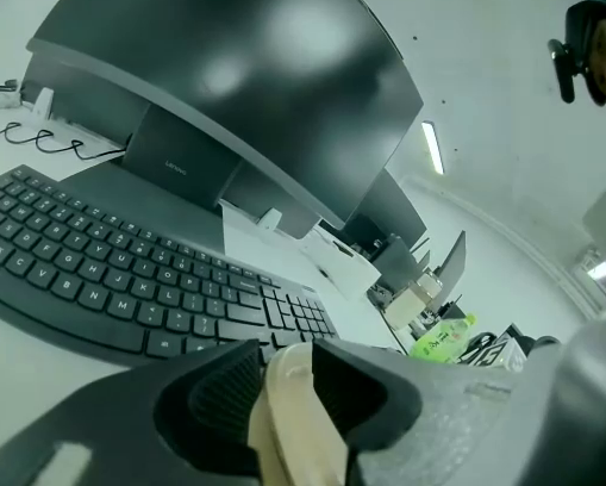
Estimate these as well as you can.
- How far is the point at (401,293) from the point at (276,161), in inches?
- 21.6 in
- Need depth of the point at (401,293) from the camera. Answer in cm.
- 53.8 cm
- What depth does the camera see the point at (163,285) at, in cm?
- 10.7 cm
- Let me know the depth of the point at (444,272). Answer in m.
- 0.600 m
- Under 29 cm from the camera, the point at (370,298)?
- no
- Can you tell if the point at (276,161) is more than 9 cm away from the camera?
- yes
